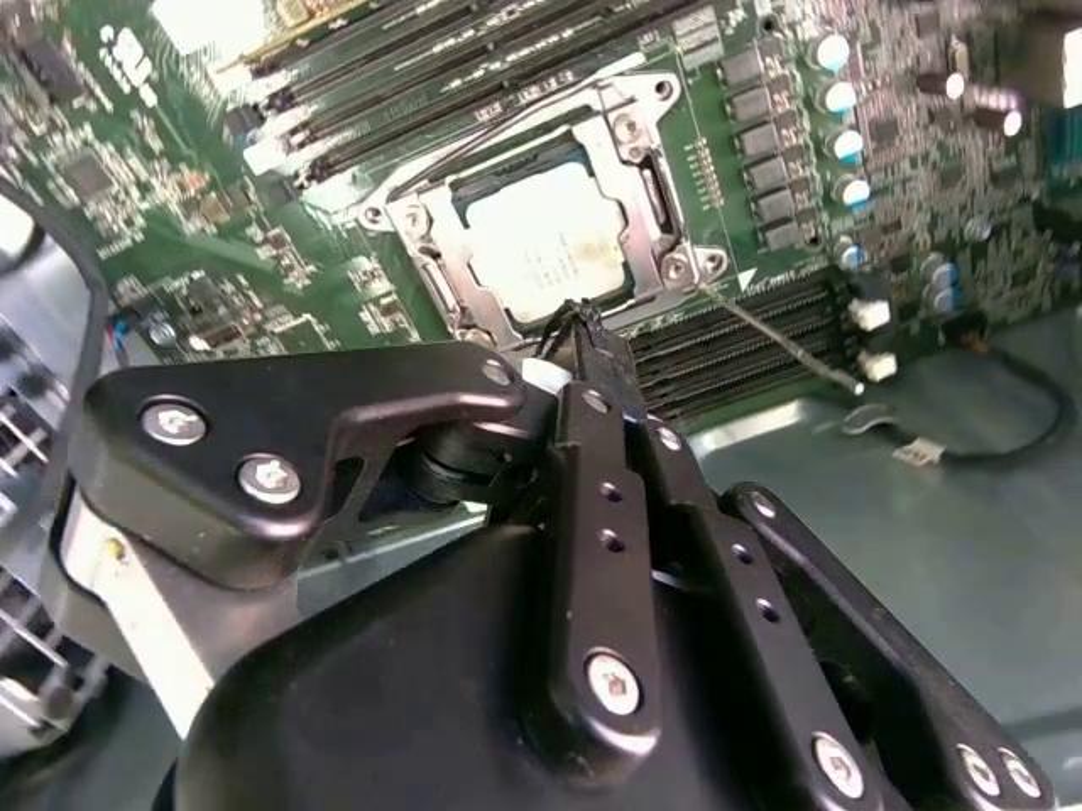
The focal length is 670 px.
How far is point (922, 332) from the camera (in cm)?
23.4
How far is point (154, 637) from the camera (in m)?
0.07
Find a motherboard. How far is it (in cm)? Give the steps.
Location: (291, 176)
Edge pixels: (56, 209), (1038, 209)
Size in the image = 1038 − 56 = 982 px
Physical size ≈ 31.1 cm
Depth = focal length × physical size ÷ size in the image = 670 × 31.1 ÷ 982 = 21.2 cm
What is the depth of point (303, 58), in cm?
18.3
